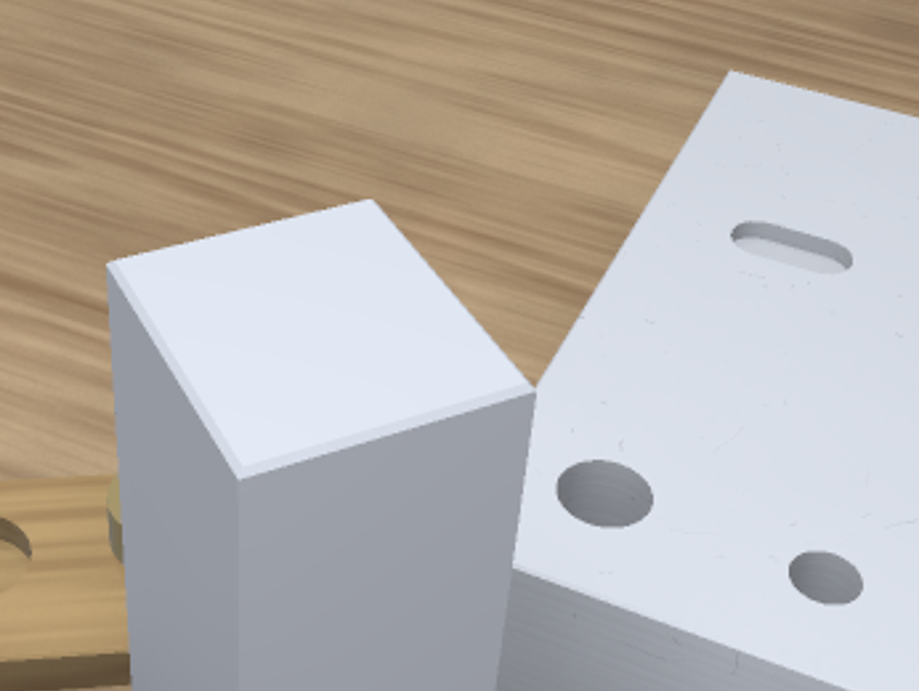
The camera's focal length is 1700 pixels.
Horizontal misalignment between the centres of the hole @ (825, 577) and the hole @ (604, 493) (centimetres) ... 3.4
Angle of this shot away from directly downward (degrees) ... 51
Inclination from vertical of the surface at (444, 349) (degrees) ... 90
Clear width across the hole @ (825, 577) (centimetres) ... 1.0
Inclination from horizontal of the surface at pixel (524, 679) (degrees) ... 90
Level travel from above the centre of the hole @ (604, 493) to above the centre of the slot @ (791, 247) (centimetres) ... 7.7
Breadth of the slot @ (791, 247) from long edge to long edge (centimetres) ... 1.1
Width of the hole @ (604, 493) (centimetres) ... 1.5
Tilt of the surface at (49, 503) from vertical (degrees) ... 90
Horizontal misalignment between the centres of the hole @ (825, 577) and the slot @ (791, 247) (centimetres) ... 8.2
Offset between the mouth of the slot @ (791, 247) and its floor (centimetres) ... 0.4
